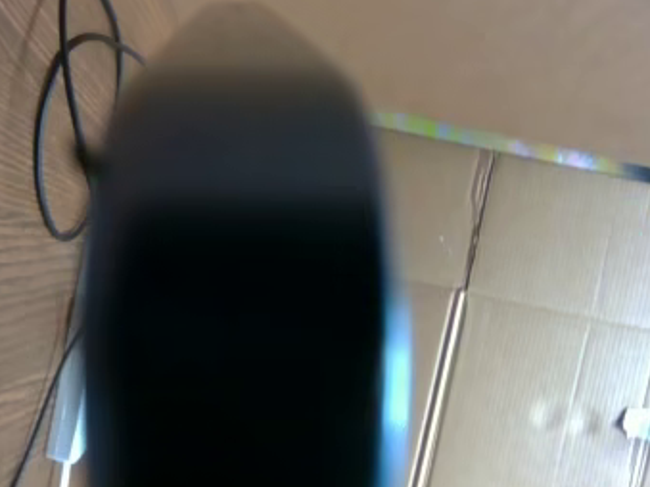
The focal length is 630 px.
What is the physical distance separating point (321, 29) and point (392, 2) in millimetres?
109

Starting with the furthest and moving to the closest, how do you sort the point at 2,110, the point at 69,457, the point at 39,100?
the point at 69,457 → the point at 39,100 → the point at 2,110

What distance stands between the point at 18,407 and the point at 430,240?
26.75 inches

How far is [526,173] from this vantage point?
3.237 feet

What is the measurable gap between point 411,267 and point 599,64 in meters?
0.403

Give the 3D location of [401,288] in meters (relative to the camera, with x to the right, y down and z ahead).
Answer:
(0.113, 0.070, 0.972)

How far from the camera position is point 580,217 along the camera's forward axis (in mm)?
988

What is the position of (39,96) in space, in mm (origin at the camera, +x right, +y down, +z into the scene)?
(-180, -93, 376)

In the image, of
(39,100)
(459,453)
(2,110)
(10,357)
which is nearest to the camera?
(2,110)

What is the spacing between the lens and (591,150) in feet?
3.033

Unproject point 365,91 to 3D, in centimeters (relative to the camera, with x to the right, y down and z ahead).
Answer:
(4.9, -20.0, 84.7)

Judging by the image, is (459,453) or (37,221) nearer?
(37,221)

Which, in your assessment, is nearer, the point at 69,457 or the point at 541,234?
the point at 69,457

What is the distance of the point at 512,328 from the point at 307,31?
546mm

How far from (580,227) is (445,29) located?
47.3 cm

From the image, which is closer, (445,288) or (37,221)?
(37,221)

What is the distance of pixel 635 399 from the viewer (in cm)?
98.0

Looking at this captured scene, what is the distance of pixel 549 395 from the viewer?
38.36 inches

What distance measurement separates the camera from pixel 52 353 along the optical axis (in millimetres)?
483

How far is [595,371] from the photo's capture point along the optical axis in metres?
0.979

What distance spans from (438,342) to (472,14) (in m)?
0.518

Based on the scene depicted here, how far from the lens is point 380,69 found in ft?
2.529

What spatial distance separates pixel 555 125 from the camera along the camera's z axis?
856 mm
